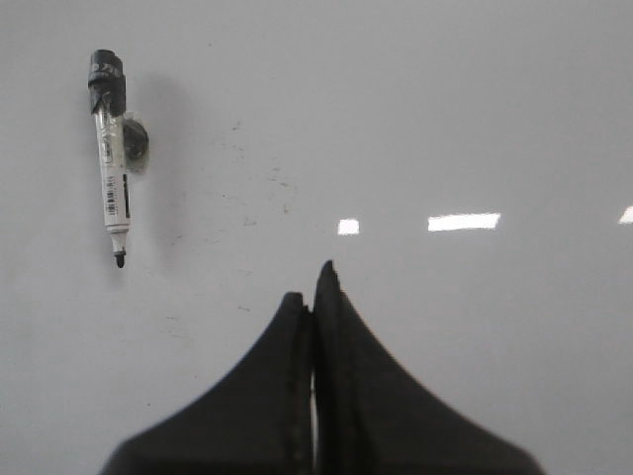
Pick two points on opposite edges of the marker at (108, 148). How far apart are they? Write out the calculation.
Real size ~ 13.3 cm
Opposite edges: (105, 49), (113, 253)
Apparent size = sqrt((113 - 105)**2 + (253 - 49)**2) = 204 px
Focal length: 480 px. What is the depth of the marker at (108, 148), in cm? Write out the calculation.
Depth = focal length * real size / apparent size = 480 * 13.3 / 204 = 31.3 cm
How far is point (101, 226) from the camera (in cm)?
33.0
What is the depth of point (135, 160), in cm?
32.8
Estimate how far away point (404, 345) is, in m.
0.325
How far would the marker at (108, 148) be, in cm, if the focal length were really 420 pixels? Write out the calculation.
Depth = focal length * real size / apparent size = 420 * 13.3 / 204 = 27.4 cm
